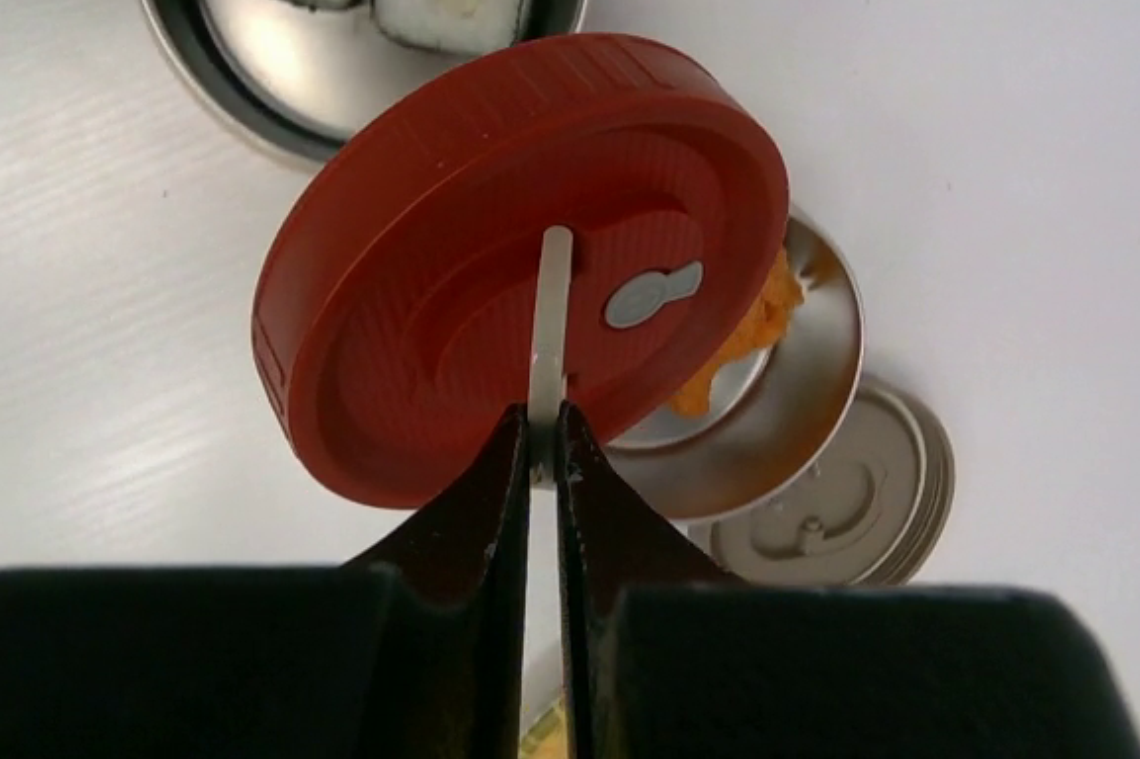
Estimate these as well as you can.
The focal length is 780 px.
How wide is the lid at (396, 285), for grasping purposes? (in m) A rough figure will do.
0.10 m.

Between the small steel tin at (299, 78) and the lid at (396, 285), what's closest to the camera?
The lid.

